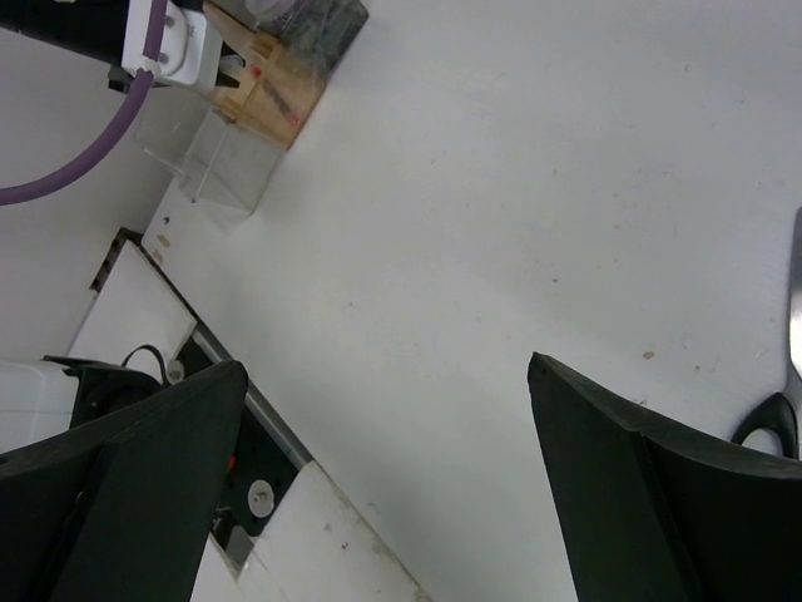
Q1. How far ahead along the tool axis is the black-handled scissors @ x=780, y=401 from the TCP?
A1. 1.3in.

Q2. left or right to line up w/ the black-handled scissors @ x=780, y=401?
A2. Right.

